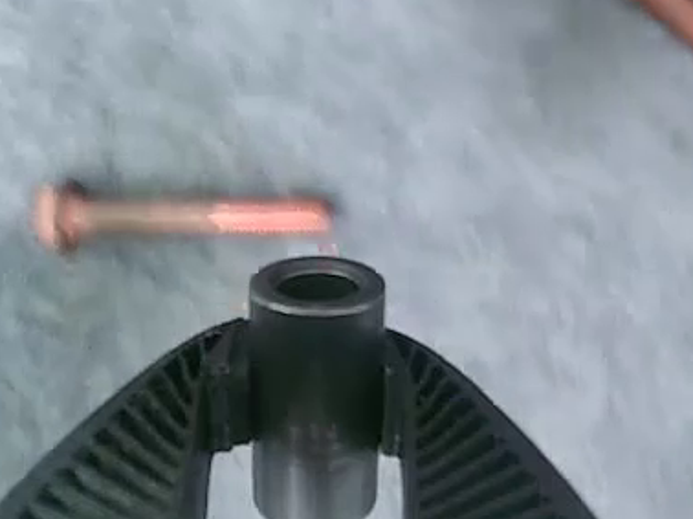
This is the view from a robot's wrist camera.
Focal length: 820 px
Question: What depth does the camera see the black cylindrical sleeve at (x=314, y=415) at? [cm] Reply in plain English.
Answer: Its depth is about 12.0 cm.

Question: closer one? the point at (x=211, y=160) / the point at (x=417, y=351)
Reply in plain English.
Answer: The point at (x=417, y=351) is closest.

Question: Calculate the distance from the point at (x=277, y=309) to the point at (x=211, y=160). [cm] Reply in plain English.
Answer: It's about 10.5 cm.

Question: What is the depth value of the point at (x=384, y=241)? [cm] Reply in plain English.
Answer: About 21.8 cm.

